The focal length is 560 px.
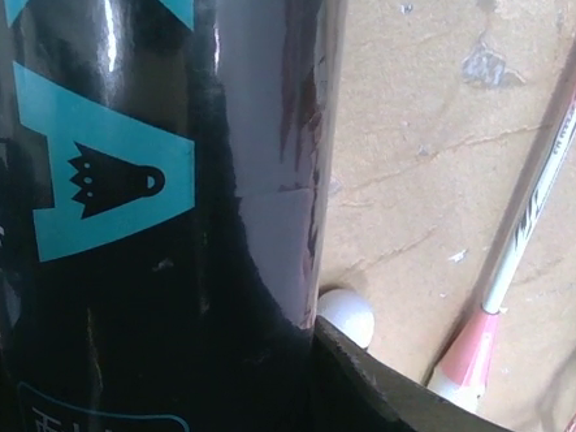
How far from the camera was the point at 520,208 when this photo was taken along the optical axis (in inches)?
9.55

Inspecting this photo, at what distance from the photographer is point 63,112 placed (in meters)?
0.08

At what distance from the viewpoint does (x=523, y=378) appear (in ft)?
1.11

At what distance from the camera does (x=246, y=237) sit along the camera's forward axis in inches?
3.56

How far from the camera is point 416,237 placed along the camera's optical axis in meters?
0.24

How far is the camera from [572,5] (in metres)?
0.20

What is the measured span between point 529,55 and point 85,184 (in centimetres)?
17.6

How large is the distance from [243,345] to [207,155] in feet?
0.12

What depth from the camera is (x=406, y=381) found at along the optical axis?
0.344 ft

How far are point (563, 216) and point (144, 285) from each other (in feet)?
0.75

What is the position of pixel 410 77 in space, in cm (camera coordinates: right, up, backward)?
(4.0, 4.6, -19.4)

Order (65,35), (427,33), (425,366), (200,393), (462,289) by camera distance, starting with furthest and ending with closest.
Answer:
(425,366)
(462,289)
(427,33)
(200,393)
(65,35)

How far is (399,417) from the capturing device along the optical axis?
8.7 centimetres

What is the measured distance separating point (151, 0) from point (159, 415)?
6.7cm

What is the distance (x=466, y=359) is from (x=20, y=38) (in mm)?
255

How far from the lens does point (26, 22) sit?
72 mm

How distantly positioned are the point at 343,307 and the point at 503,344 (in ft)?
0.42

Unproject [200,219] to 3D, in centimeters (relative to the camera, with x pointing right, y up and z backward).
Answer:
(-1.4, -0.1, -8.5)

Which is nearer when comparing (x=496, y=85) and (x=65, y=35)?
(x=65, y=35)

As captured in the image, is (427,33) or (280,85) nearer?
(280,85)

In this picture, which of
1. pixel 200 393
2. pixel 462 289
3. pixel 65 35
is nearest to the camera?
pixel 65 35

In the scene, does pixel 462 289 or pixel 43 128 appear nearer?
pixel 43 128

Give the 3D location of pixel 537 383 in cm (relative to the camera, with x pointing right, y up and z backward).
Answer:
(14.5, -9.9, -34.8)
